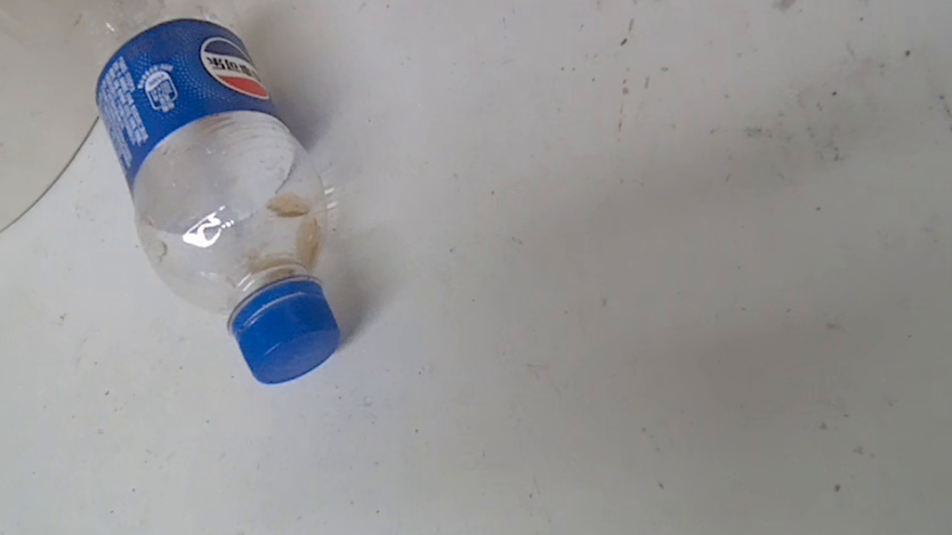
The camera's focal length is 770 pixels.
Hey, how wide's the blue cap?
about 1.2 inches

